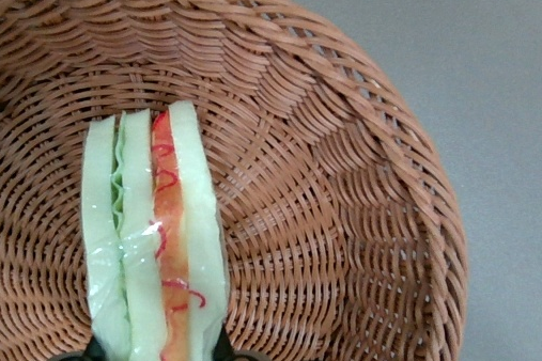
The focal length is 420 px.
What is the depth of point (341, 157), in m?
0.187
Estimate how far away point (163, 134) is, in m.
0.151
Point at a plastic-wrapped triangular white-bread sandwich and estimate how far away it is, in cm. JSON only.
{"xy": [158, 277], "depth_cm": 13.1}
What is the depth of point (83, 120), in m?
0.199
